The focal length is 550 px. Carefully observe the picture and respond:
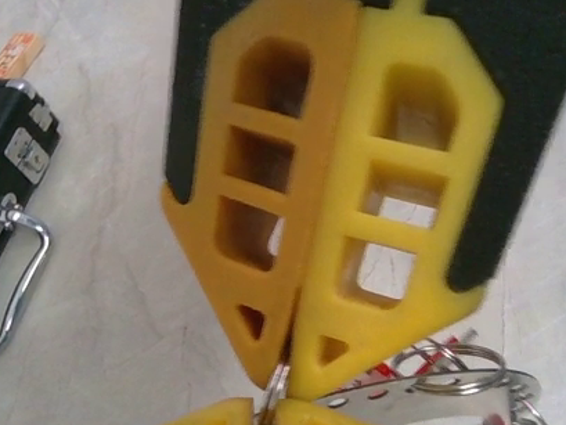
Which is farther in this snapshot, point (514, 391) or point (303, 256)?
point (514, 391)

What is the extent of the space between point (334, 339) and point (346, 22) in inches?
1.84

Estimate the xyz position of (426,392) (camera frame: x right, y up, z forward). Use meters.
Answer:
(0.031, -0.039, 0.119)

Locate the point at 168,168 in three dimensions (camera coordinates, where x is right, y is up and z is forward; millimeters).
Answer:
(-17, 7, 82)

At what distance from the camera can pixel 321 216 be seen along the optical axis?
0.250 ft

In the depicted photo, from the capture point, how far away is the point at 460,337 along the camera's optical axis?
305 mm

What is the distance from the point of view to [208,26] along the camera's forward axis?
7.4 centimetres

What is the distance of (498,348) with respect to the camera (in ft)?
0.98

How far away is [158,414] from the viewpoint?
0.32m

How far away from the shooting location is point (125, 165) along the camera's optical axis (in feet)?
1.40

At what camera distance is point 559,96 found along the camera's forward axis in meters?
0.06

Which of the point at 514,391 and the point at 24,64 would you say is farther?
the point at 24,64

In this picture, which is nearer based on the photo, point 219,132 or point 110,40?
point 219,132

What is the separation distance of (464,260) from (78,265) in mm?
358

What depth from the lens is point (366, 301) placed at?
0.08 metres

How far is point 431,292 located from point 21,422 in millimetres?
337

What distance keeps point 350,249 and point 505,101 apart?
29 millimetres

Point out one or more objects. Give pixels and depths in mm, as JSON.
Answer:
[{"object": "flat silver metal strip", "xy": [420, 399], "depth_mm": 120}, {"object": "metal handle", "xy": [22, 285], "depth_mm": 372}]
